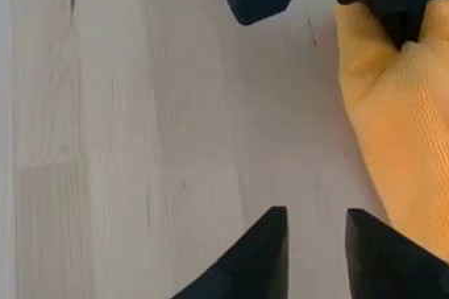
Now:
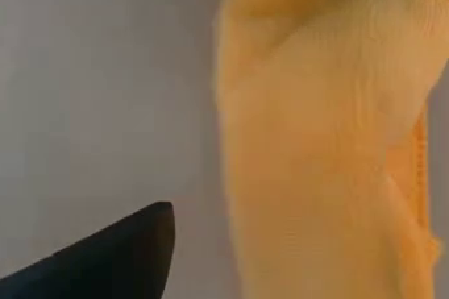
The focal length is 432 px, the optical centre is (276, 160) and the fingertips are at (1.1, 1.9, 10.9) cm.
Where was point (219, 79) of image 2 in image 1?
[345, 105]
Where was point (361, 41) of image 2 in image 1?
[415, 72]
